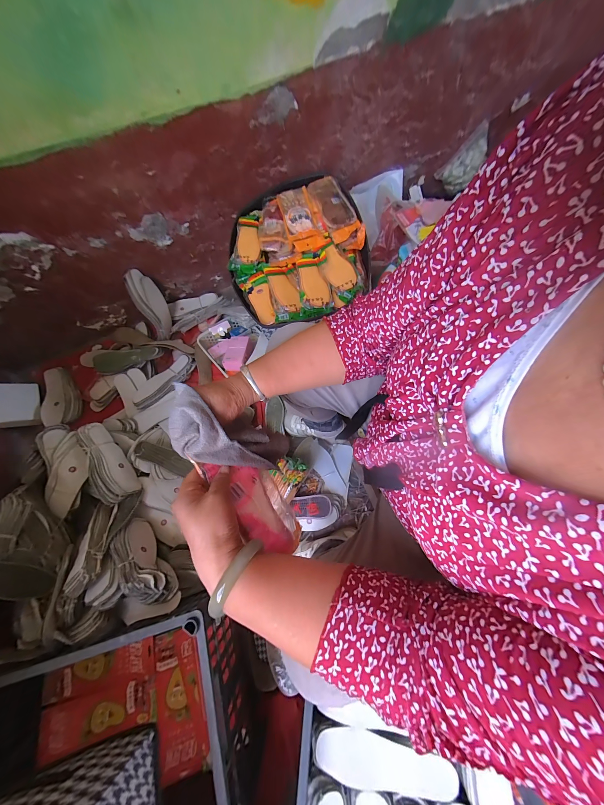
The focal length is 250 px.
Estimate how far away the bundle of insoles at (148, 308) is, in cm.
91.3
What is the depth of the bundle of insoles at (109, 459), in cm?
71.1
